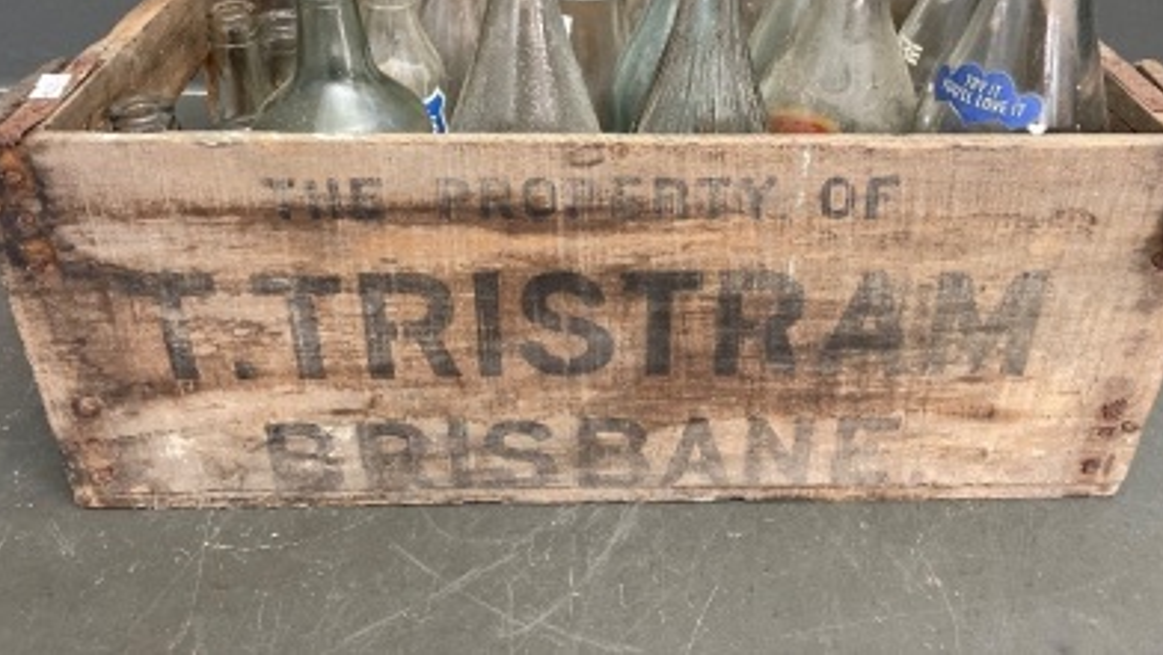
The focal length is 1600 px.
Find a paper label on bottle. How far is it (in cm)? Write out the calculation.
Location: (989, 99)
Edges: (936, 78), (1042, 120)
Size in pixels = sqrt((1042 - 936)^2 + (120 - 78)^2) = 114 px
True size: about 4.8 cm
Distance = focal length * true size / size in pixels = 1600 * 4.8 / 114 = 67.4 cm
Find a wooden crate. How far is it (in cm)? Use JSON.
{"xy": [585, 288], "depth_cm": 62.9}
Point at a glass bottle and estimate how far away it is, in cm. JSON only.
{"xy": [1030, 22], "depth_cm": 66.4}
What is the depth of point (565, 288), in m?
0.629
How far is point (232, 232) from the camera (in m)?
0.615
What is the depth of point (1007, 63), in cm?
66.8
